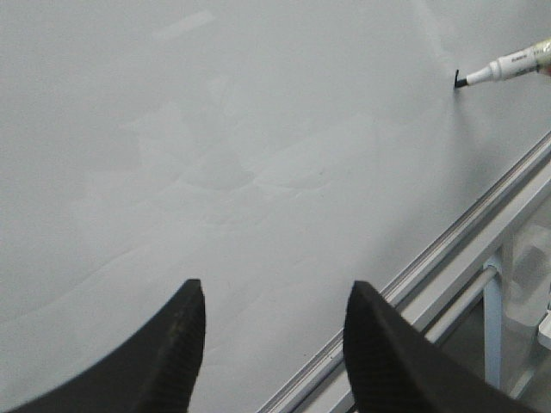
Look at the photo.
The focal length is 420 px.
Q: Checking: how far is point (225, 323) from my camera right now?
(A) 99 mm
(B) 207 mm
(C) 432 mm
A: (B) 207 mm
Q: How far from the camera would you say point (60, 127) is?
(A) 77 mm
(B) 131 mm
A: (B) 131 mm
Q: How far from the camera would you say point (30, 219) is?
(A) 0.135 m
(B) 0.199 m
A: (A) 0.135 m
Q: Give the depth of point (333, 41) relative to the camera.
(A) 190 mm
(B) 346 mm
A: (A) 190 mm
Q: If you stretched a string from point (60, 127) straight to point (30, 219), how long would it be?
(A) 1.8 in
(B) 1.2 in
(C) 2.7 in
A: (B) 1.2 in
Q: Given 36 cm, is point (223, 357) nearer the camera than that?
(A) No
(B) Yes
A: (B) Yes
